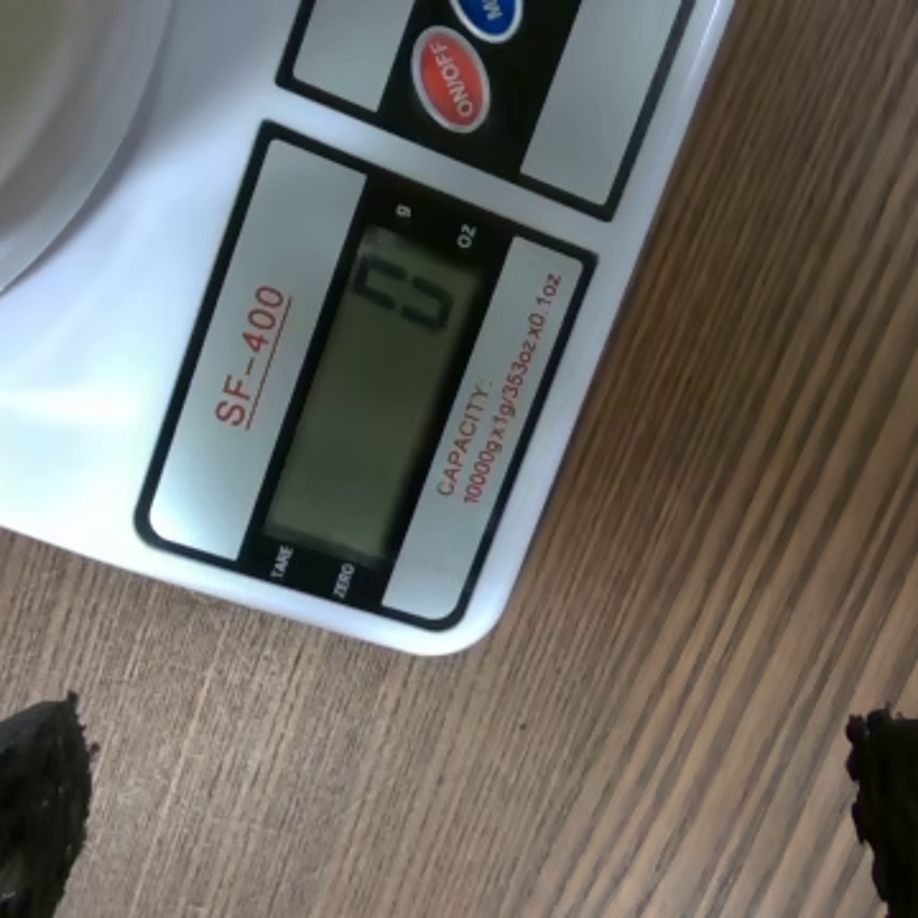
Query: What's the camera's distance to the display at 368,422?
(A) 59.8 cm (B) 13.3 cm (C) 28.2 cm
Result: B
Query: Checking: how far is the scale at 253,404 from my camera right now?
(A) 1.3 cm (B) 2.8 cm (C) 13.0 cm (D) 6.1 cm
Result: C
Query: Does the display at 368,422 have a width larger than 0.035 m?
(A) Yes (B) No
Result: B
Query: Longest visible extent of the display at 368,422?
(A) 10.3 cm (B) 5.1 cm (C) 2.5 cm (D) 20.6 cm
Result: B
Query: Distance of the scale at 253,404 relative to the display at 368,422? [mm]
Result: 18 mm
